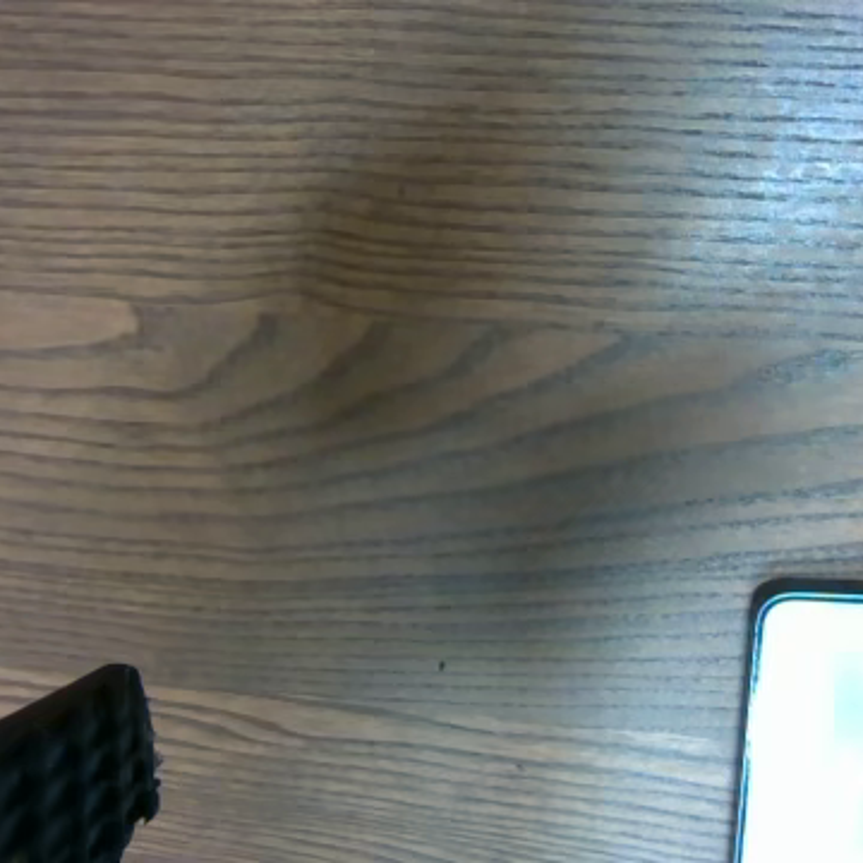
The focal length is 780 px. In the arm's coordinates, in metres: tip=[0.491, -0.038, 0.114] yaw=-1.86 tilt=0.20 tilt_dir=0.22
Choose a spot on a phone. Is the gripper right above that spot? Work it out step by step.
Phone: pixel (859, 646)
Going straight down, the gripper lands at: (571, 439)
Offset right in the picture ≈ 0.081 m
Offset up in the picture ≈ -0.054 m
Picture right, in the arm's axes = (cos(yaw), sin(yaw)) = (cos(-1.86), sin(-1.86)) = (-0.285, -0.958)
Picture up, in the arm's axes = (-sin(yaw), cos(yaw)) = (0.958, -0.285)
Move = offset right × picture right + offset up × picture up = 0.081 × (-0.285, -0.958) + (-0.054) × (0.958, -0.285) = (-0.075, -0.062) m
Target = tip + move = (0.491, -0.038) + (-0.075, -0.062) = (0.416, -0.100) m
Distance to move = √((-0.075)² + (-0.062)²) = 0.097 m
Lined up (within 0.02 m)? 0.097 ≥ 0.02, so no
